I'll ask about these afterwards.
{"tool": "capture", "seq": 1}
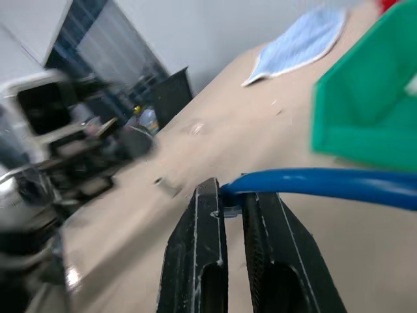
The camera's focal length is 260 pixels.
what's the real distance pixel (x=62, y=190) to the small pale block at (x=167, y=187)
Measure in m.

0.204 m

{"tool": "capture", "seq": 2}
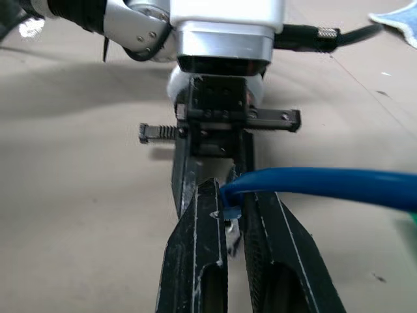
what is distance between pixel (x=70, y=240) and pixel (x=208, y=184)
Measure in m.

0.103 m

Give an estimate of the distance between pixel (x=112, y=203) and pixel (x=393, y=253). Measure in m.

0.169 m

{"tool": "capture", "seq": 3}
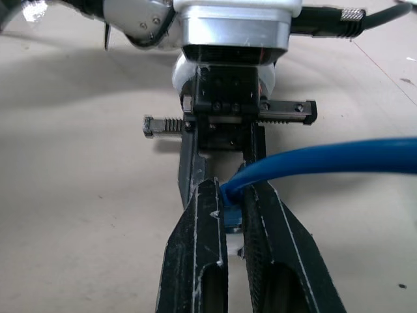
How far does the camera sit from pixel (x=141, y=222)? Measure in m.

0.144 m

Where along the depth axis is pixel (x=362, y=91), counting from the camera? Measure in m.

0.228 m

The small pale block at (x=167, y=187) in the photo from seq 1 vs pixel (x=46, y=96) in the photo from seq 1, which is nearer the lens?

Pixel (x=46, y=96) in the photo from seq 1

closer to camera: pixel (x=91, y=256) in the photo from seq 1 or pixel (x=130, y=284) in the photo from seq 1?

Pixel (x=130, y=284) in the photo from seq 1

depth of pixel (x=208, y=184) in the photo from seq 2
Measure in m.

0.084 m

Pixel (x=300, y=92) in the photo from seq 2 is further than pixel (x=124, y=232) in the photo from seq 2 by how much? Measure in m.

0.106 m

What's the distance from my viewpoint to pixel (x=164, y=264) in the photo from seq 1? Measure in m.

0.062 m

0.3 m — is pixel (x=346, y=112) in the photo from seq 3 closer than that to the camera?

Yes

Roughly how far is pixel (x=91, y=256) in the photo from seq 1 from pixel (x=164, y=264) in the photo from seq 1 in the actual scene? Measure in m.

0.417 m

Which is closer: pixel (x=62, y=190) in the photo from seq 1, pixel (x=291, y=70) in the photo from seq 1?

Pixel (x=62, y=190) in the photo from seq 1

